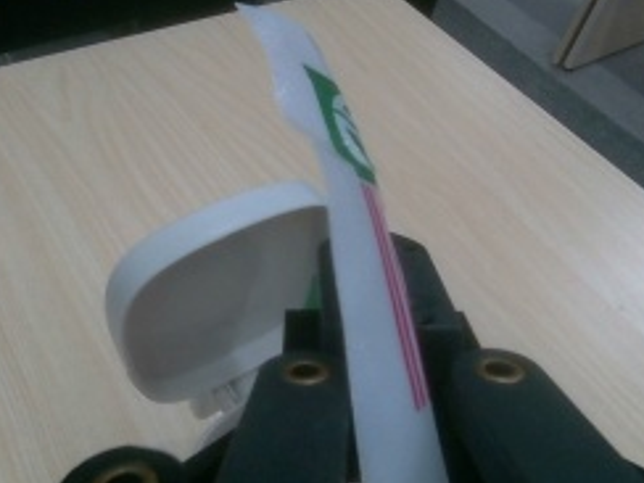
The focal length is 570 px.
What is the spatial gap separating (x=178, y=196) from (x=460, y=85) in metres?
0.27

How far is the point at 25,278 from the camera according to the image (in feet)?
1.08

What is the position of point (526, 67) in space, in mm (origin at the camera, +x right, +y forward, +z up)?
(617, 1735, 526)

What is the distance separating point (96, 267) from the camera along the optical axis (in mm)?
340

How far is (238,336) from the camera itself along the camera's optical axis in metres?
0.19

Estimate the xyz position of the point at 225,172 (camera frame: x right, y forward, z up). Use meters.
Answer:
(-0.068, 0.402, 0.048)

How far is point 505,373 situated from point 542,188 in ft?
1.30

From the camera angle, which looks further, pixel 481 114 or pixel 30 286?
pixel 481 114

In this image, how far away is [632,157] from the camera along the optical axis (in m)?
1.54

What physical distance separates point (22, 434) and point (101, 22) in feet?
2.01

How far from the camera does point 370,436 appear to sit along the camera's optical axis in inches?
2.76

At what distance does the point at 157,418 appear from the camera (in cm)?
29.0

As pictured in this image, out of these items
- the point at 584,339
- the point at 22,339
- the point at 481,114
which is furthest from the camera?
the point at 481,114

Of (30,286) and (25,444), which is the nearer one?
(25,444)

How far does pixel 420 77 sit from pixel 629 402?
307mm

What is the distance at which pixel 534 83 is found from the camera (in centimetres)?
168.9

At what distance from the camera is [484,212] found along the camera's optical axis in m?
0.41

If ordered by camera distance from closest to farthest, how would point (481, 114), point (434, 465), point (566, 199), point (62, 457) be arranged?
point (434, 465), point (62, 457), point (566, 199), point (481, 114)

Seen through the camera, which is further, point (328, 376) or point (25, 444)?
point (25, 444)

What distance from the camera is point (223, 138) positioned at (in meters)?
0.42

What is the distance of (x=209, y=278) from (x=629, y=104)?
1836 mm

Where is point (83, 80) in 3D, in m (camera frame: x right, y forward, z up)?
(-0.186, 0.442, 0.126)

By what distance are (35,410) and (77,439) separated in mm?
28
